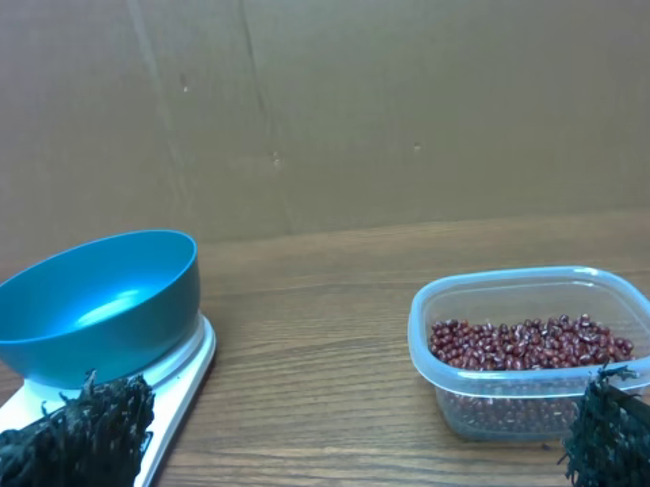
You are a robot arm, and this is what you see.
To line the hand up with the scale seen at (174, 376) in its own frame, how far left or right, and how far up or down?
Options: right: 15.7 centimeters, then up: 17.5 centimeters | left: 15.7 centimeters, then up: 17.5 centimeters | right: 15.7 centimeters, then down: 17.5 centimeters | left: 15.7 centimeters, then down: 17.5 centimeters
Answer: left: 15.7 centimeters, then down: 17.5 centimeters
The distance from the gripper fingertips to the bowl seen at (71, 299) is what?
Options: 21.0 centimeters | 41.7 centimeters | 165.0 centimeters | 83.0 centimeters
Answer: 41.7 centimeters
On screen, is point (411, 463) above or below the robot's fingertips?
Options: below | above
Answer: below
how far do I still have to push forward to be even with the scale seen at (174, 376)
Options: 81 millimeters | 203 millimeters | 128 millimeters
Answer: 203 millimeters
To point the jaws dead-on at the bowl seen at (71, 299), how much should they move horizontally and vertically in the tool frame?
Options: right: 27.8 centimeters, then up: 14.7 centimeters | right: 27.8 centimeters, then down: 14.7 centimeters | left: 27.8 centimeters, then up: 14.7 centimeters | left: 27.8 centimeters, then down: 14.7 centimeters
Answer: left: 27.8 centimeters, then down: 14.7 centimeters
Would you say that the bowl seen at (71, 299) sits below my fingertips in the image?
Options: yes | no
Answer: no
